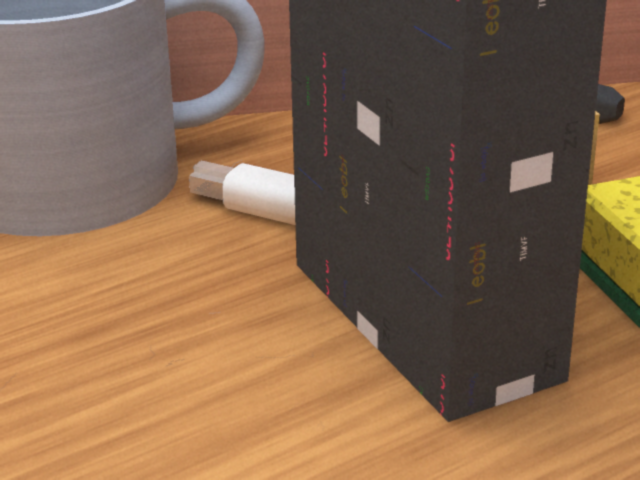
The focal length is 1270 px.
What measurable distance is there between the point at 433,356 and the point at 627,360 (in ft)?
0.207

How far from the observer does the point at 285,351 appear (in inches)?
14.39

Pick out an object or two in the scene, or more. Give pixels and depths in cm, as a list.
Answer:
- plug [247, 189]: 43.0 cm

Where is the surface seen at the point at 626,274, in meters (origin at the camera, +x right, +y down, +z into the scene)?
(0.090, 0.010, 0.373)

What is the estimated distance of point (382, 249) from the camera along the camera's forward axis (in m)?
0.345

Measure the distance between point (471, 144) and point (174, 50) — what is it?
0.224 metres

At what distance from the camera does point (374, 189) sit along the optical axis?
1.119ft

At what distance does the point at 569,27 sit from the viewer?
29.4cm

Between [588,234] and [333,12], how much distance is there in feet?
0.370

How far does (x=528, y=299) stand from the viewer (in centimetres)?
32.8

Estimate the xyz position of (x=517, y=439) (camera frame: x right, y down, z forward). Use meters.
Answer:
(0.051, 0.052, 0.329)

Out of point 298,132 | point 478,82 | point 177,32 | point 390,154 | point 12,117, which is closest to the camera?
point 478,82

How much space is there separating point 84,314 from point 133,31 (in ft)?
0.310

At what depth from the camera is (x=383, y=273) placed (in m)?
0.349

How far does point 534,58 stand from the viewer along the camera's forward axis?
0.293 m

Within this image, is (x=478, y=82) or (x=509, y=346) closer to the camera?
(x=478, y=82)

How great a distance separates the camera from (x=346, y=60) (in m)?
0.338

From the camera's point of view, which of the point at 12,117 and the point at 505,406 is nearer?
the point at 505,406
